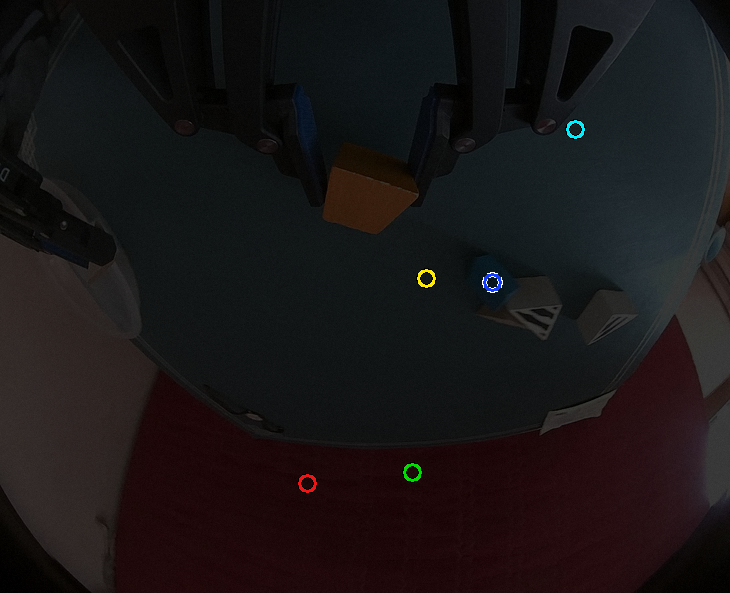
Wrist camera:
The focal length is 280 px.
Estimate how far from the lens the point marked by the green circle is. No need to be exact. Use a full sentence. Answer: The point marked by the green circle sits 450 mm from the camera.
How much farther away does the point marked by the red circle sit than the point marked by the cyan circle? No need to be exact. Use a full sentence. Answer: Compared with the point marked by the cyan circle, the point marked by the red circle is farther from the lens by 361 mm.
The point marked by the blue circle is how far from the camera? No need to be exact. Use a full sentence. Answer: In this image, the depth of the point marked by the blue circle is roughly 155 mm.
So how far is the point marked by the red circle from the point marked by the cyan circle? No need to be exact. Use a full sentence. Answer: From the point marked by the red circle to the point marked by the cyan circle it is 682 mm.
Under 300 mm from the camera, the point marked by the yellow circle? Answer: Yes
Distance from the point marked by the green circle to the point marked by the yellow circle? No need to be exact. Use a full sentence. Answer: Taking depth into account, the point marked by the yellow circle and the point marked by the green circle are 474 mm apart.
